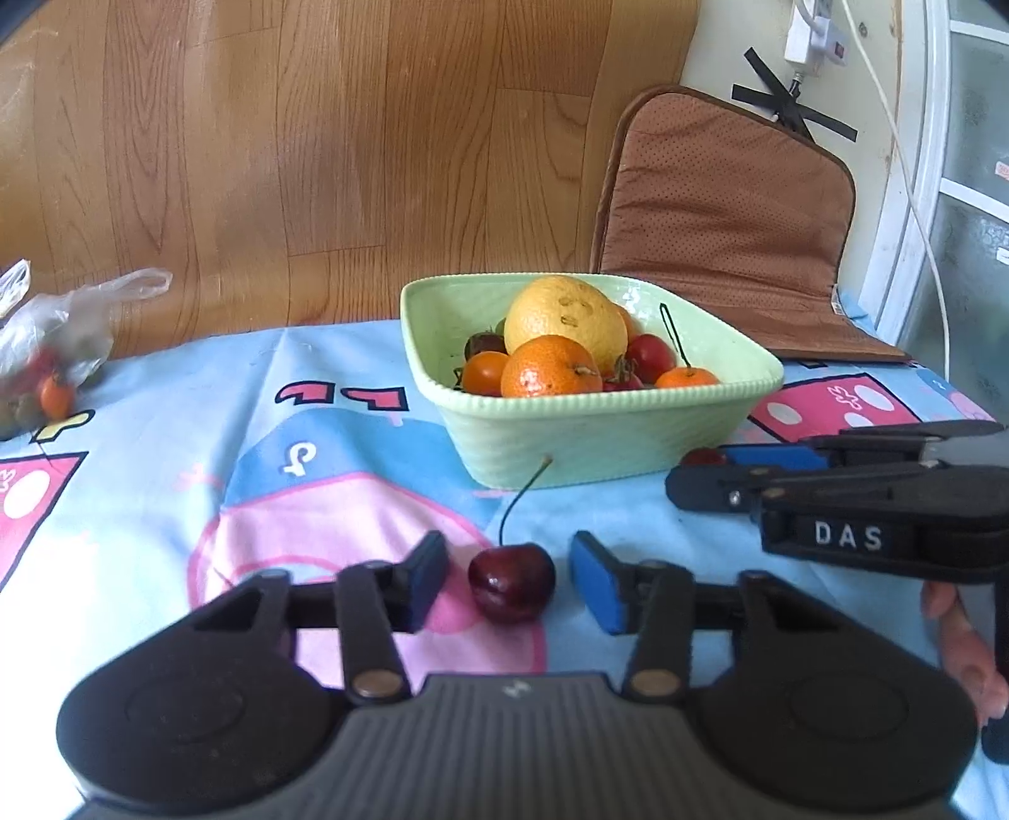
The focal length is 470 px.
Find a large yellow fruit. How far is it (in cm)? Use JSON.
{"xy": [552, 306], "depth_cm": 22.6}
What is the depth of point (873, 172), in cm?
44.5
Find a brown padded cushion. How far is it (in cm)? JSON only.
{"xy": [723, 209], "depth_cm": 41.3}
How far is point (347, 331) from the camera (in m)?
0.34
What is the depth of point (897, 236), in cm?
47.4
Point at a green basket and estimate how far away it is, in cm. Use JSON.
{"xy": [597, 436], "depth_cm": 17.7}
